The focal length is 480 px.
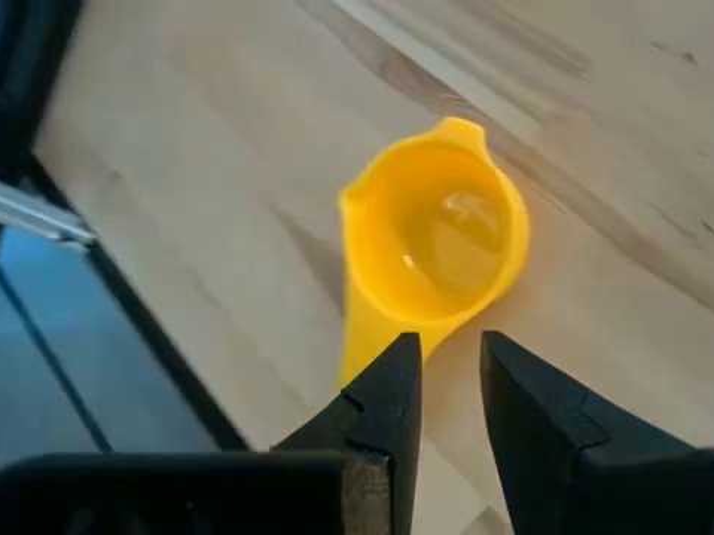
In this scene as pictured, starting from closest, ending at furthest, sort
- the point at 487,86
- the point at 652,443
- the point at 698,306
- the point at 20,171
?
the point at 652,443, the point at 698,306, the point at 487,86, the point at 20,171

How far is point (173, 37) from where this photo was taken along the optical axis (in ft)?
1.053

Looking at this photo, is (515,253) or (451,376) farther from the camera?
(451,376)

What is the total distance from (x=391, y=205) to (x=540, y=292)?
2.87 inches

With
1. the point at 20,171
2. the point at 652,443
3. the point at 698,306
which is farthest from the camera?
the point at 20,171

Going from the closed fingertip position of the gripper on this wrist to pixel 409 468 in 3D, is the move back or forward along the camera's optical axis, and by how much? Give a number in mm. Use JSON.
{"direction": "back", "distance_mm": 31}

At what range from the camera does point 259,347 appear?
28.7 cm

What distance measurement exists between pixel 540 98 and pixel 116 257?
1.007 feet

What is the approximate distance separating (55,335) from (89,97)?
190mm

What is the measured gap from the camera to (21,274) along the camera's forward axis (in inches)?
17.51

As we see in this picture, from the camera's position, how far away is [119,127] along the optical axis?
35.6 centimetres

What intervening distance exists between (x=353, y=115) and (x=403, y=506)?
20.7 cm

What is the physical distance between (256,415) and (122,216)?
0.576 feet

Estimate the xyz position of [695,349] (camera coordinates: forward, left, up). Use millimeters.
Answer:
(164, -124, -30)

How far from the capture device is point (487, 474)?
0.211m

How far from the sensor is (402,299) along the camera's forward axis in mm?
198

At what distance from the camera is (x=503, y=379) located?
0.084m

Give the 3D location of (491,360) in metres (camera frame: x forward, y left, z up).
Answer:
(0.090, -0.026, -0.018)

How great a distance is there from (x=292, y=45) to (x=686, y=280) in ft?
0.734

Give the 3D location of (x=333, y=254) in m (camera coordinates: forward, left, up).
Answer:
(0.255, 0.011, 0.007)

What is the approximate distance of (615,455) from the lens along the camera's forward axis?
0.176 feet

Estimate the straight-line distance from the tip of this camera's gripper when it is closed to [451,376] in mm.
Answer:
119

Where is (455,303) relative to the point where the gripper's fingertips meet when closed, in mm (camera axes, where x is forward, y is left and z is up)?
(90, -19, 4)

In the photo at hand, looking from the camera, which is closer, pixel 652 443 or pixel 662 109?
pixel 652 443

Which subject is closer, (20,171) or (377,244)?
(377,244)

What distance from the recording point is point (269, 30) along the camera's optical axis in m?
0.275

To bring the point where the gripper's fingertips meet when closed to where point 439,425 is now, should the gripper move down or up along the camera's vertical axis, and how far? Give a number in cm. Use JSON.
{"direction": "down", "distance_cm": 5.6}
